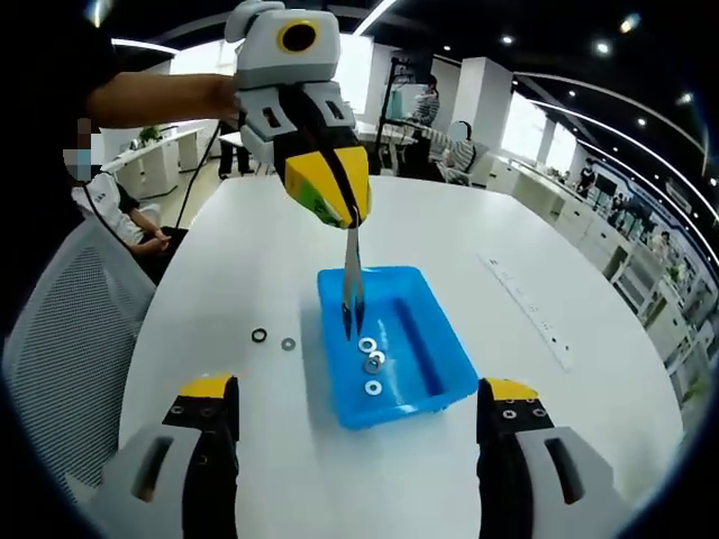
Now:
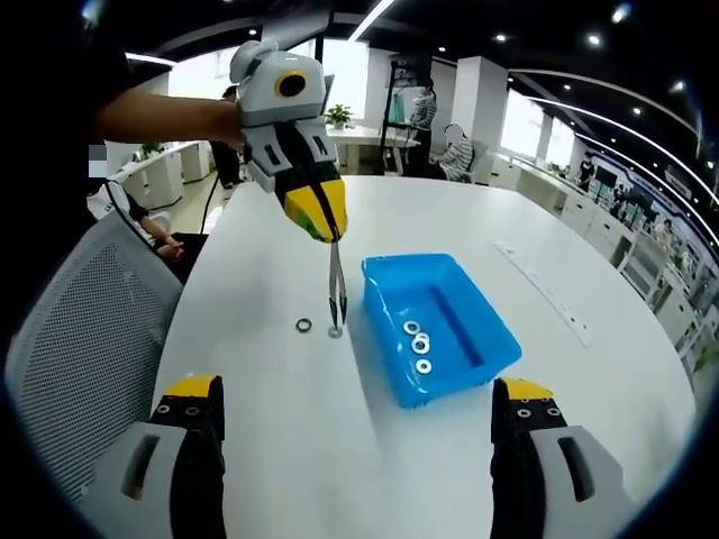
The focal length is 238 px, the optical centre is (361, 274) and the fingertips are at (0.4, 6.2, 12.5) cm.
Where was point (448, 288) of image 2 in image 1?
[413, 303]
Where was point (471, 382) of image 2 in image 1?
[425, 409]
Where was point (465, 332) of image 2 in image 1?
[426, 353]
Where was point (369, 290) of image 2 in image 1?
[323, 303]
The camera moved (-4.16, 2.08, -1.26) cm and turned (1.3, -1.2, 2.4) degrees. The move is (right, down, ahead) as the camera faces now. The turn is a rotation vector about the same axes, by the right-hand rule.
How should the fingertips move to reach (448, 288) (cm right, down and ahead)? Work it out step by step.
Match in image 1: (413, 303)
Lens distortion: too large to triangulate
Depth ≈ 29.4 cm
Right of the camera ≈ 11.4 cm
Down from the camera ≈ 1.8 cm
From the fingertips = (right, down, depth) − fingertips = (11.4, 1.8, 29.4) − (0.4, 6.2, 12.5) = (11.0, -4.4, 16.9) cm
Between the fingers? no
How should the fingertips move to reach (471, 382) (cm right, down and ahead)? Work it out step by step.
Match in image 1: (425, 409)
Lens distortion: too large to triangulate
Depth ≈ 16.1 cm
Right of the camera ≈ 8.8 cm
Down from the camera ≈ 8.7 cm
From the fingertips = (right, down, depth) − fingertips = (8.8, 8.7, 16.1) − (0.4, 6.2, 12.5) = (8.4, 2.5, 3.6) cm
Between the fingers? no
